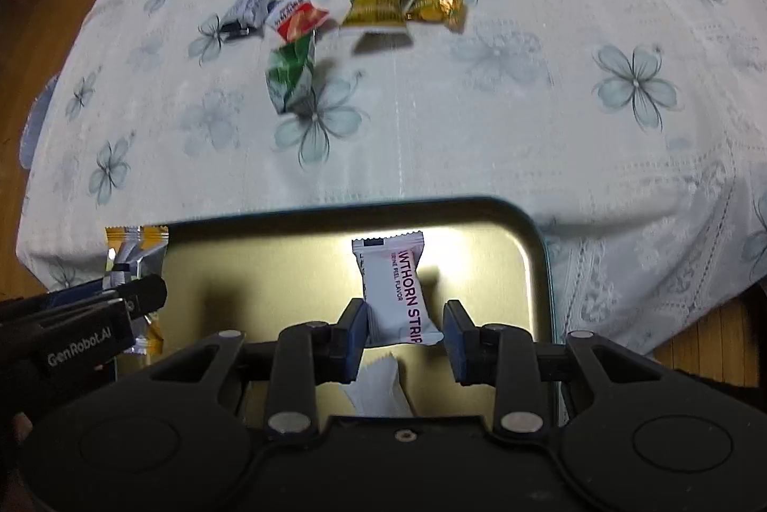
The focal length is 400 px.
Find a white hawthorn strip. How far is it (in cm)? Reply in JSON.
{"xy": [394, 288], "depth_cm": 13.7}
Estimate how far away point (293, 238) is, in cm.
26.3
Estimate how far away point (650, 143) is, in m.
0.24
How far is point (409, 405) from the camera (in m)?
0.22
